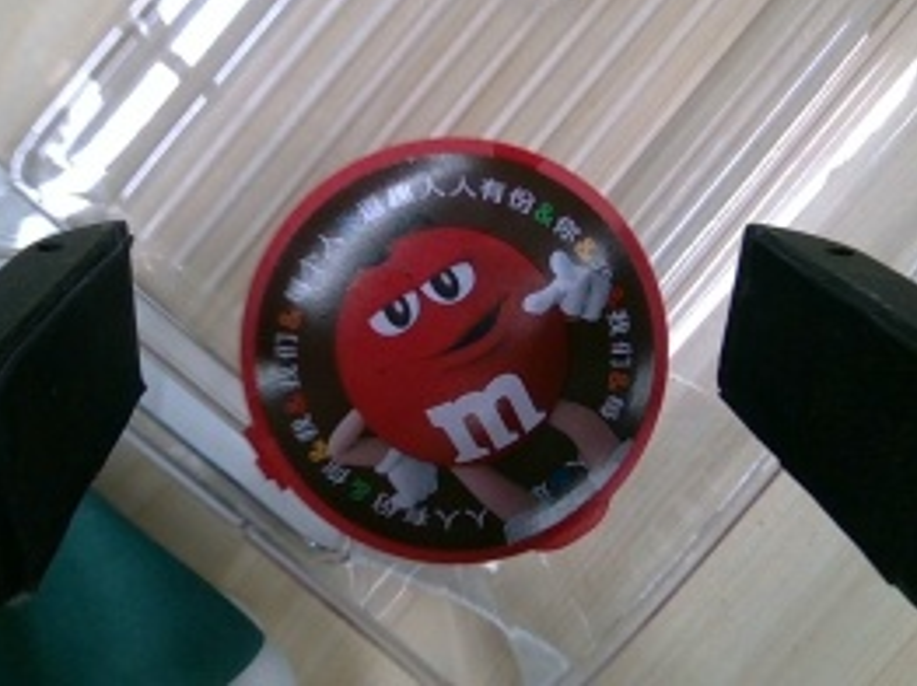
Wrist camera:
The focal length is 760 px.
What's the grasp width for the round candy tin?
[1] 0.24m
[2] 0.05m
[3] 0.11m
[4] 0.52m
2
